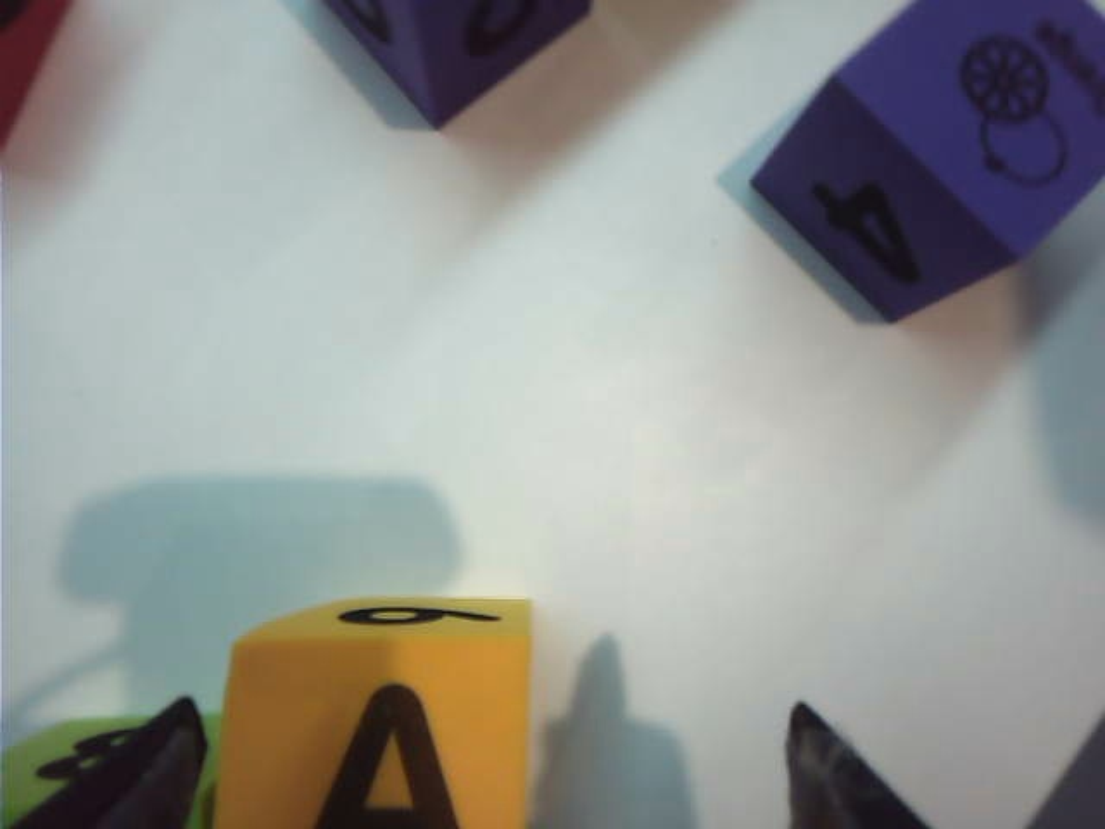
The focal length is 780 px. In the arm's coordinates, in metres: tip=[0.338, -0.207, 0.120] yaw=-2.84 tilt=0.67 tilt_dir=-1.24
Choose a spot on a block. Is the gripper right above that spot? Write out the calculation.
Block: at (950, 145)
Going straight down, the gripper lands at: (514, 680)
Offset right in the picture ≈ 0.078 m
Offset up in the picture ≈ 0.098 m
Picture right, in the arm's axes = (cos(yaw), sin(yaw)) = (cos(-2.84), sin(-2.84)) = (-0.955, -0.297)
Picture up, in the arm's axes = (-sin(yaw), cos(yaw)) = (0.297, -0.955)
Move = offset right × picture right + offset up × picture up = 0.078 × (-0.955, -0.297) + 0.098 × (0.297, -0.955) = (-0.045, -0.117) m
Target = tip + move = (0.338, -0.207) + (-0.045, -0.117) = (0.293, -0.324) m
Distance to move = √((-0.045)² + (-0.117)²) = 0.125 m
Lined up (within 0.02 m)? 0.125 ≥ 0.02, so no
